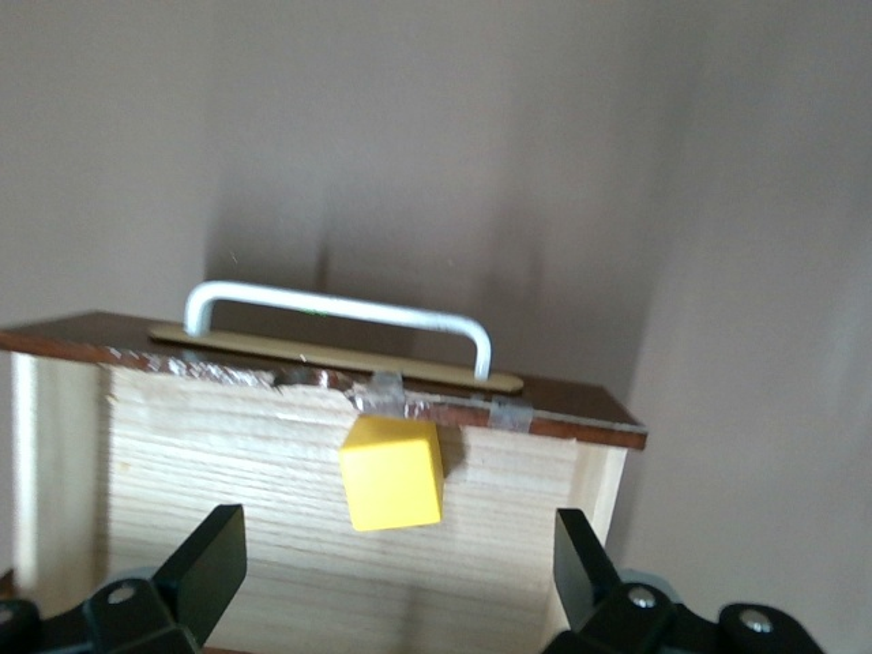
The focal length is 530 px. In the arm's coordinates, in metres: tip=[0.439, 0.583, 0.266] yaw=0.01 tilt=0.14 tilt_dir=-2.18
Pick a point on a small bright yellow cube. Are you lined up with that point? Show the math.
Small bright yellow cube: pixel (388, 455)
Where the gripper would land: (430, 410)
Gap right in the image ≈ -0.023 m
Gap up in the image ≈ -0.034 m
Image right, in the arm's axes = (cos(yaw), sin(yaw)) = (cos(0.01), sin(0.01)) = (1.000, 0.010)
Image up, in the arm's axes = (-sin(yaw), cos(yaw)) = (-0.010, 1.000)
Move = gap right × image right + gap up × image up = -0.023 × (1.000, 0.010) + (-0.034) × (-0.010, 1.000) = (-0.023, -0.034) m
Goal = tip + move = (0.439, 0.583) + (-0.023, -0.034) = (0.416, 0.549) m
Distance to move = √((-0.023)² + (-0.034)²) = 0.041 m
Lined up (within 0.02 m)? 0.041 ≥ 0.02, so no
